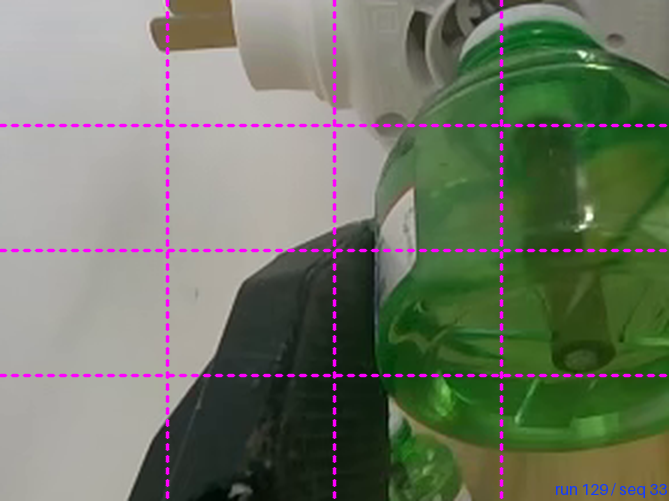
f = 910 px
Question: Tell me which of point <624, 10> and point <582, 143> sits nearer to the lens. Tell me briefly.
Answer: Point <582, 143>, by the look of it.

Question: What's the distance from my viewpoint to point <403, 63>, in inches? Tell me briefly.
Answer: Looks like 5.2 inches.

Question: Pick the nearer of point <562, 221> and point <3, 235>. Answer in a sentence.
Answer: Point <562, 221> is closer to the camera.

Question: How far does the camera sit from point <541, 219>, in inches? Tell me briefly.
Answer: Maybe 3.4 inches.

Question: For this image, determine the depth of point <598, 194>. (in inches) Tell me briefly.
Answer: 3.5 inches, roughly.

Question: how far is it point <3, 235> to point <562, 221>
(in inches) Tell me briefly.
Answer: 12.2 inches

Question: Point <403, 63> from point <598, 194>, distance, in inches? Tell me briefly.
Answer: Approximately 2.0 inches.

